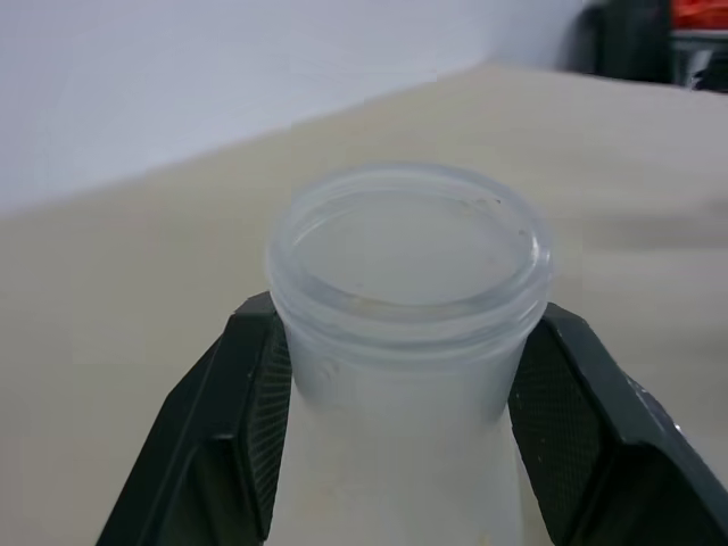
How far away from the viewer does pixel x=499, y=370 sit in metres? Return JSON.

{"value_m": 0.074}

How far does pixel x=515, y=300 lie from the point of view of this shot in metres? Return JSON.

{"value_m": 0.069}

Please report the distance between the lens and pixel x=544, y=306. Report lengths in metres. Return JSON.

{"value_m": 0.073}

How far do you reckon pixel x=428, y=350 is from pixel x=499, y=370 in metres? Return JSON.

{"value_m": 0.017}

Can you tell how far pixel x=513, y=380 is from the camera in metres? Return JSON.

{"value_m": 0.082}

